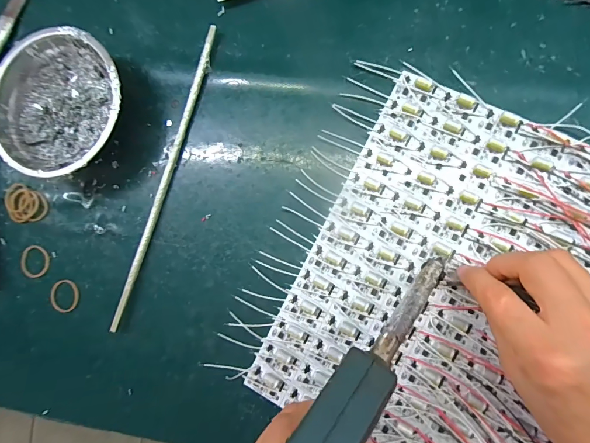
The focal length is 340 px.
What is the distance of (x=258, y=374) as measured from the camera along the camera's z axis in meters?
0.28

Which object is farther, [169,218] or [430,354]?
[169,218]

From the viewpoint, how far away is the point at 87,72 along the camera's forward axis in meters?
0.31

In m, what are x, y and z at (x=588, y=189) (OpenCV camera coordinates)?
(0.214, -0.024, 0.244)

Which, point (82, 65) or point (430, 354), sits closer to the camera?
point (430, 354)

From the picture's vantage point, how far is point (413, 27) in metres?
0.27

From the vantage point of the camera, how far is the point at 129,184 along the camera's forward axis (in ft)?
1.02

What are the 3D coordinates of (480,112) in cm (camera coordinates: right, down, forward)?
(14.6, -8.6, 26.3)

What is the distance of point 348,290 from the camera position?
0.886ft

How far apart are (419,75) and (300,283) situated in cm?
19.4

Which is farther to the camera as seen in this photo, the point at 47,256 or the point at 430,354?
the point at 47,256

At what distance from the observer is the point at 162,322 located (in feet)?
0.97

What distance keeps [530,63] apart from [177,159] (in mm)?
299

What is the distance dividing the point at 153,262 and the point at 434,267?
23.1 centimetres

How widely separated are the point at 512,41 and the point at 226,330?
327mm

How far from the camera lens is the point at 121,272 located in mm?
299

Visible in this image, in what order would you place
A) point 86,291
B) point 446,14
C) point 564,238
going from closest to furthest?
point 564,238 < point 446,14 < point 86,291

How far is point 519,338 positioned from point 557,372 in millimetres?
21

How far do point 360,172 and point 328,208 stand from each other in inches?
1.55

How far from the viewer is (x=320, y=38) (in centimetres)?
28.4

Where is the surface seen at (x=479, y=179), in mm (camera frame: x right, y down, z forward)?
(144, -32, 260)

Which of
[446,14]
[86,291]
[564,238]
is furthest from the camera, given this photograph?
[86,291]

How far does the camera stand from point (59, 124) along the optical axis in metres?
0.32
